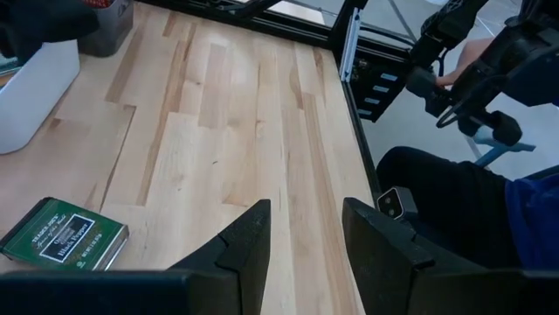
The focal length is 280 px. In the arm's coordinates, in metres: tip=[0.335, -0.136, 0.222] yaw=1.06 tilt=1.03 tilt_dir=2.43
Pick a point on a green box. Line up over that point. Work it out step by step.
Green box: at (65, 239)
Where the gripper would land: (221, 312)
Gap right in the picture ~ -0.154 m
Gap up in the picture ~ 0.048 m
Picture right, in the arm's axes = (cos(yaw), sin(yaw)) = (cos(1.06), sin(1.06)) = (0.489, 0.872)
Picture up, in the arm's axes = (-sin(yaw), cos(yaw)) = (-0.872, 0.489)
Move = gap right * picture right + gap up * picture up = -0.154 * (0.489, 0.872) + 0.048 * (-0.872, 0.489) = (-0.117, -0.111) m
New position = tip + move = (0.335, -0.136) + (-0.117, -0.111) = (0.218, -0.247) m
Distance to move = sqrt((-0.117)**2 + (-0.111)**2) = 0.161 m
Already lined up (within 0.02 m)? 0.161 >= 0.02, so no
